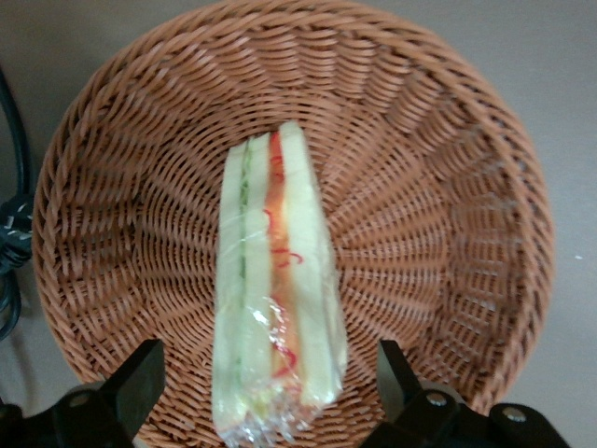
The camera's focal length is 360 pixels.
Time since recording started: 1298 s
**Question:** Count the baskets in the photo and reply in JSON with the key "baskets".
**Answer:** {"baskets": 1}

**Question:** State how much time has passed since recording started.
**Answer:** 1298 seconds have passed since recording started.

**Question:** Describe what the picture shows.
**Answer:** A plastic-wrapped sandwich on white bread lies in a round woven basket on a grey surface, with two black gripper fingers at the bottom edge and a black cable at the left.

**Question:** What's the camera's distance to the basket @ (x=448, y=187)? (in mm) No need to be exact. Digits only.
**Answer:** 222

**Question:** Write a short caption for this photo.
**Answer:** Wrapped sandwich in a wicker basket

**Question:** Roughly how much farther back than the sandwich @ (x=275, y=299) is the spot at (x=533, y=308)? (in mm) No need to be exact. Digits only.
**Answer:** 45

**Question:** What's the camera depth reading for the spot at (x=316, y=89)? (in mm) No need to be exact. Digits only.
**Answer:** 216

